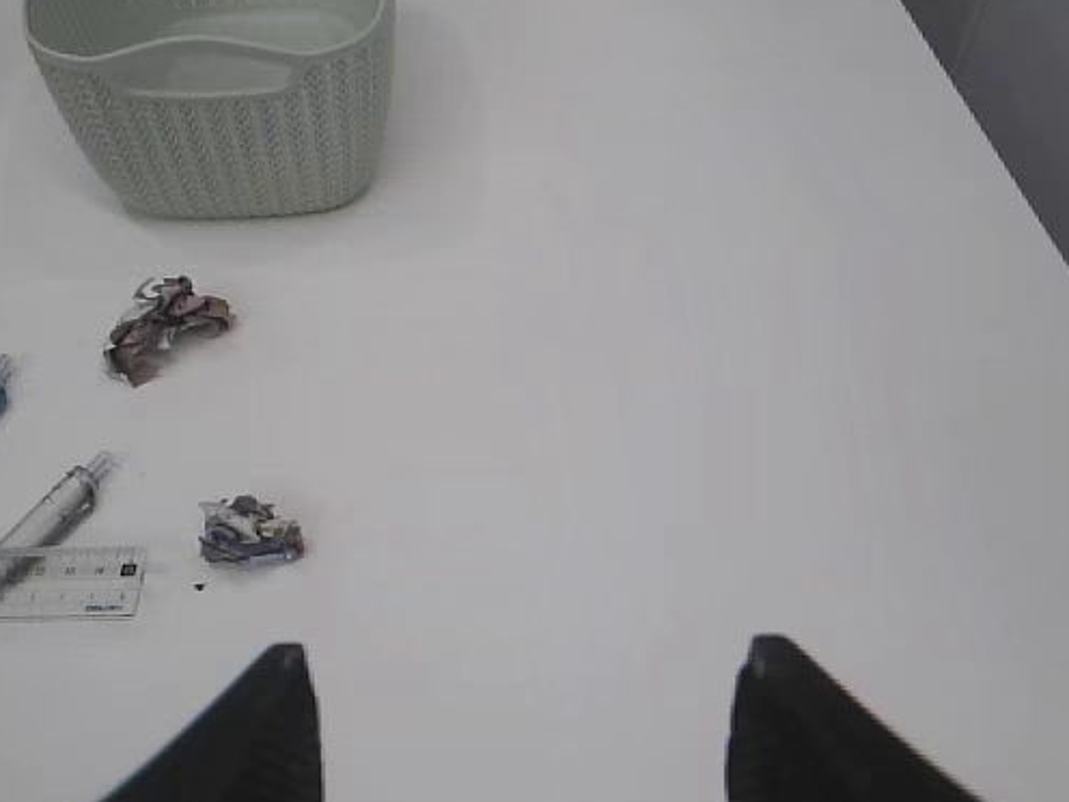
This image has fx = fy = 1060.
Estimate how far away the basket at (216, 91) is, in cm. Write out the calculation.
True span: about 13.8 cm
Edges: (52, 94), (389, 94)
Span in the image = 389 - 52 = 337 px
Distance from the camera = focal length * true span / span in the image = 1060 * 13.8 / 337 = 43.4 cm
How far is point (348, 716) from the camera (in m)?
0.355
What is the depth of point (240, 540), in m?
0.378
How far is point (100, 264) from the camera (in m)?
0.484
